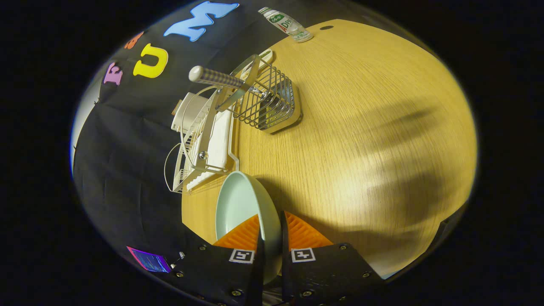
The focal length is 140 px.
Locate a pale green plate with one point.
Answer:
(238, 204)

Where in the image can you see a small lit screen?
(149,260)

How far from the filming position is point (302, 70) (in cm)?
21.4

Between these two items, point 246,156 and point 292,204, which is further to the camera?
point 246,156

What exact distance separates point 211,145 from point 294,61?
0.328 m

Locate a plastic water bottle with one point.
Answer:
(287, 24)

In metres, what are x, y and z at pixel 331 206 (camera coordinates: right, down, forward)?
(0.056, 0.055, 0.126)

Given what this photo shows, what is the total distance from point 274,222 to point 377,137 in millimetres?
134

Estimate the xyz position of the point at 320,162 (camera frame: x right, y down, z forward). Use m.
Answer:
(0.049, 0.006, 0.150)

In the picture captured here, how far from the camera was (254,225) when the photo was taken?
4.31 inches

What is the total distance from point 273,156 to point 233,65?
69.4cm

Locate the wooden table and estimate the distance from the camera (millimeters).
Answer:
(361,127), 125 millimeters

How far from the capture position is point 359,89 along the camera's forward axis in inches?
5.17

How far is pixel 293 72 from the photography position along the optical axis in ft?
0.763

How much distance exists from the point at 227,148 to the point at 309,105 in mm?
184

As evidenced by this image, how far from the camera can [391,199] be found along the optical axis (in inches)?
3.41

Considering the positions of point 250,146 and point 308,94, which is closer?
point 308,94

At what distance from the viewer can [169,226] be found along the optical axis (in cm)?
67.3

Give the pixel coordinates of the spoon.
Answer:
(216,77)

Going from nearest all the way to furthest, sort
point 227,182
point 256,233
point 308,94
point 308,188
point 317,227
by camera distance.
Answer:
1. point 256,233
2. point 317,227
3. point 308,188
4. point 308,94
5. point 227,182

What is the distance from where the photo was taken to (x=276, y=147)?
0.676 feet

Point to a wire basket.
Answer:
(270, 100)

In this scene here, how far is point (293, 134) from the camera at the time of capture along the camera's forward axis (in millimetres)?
190
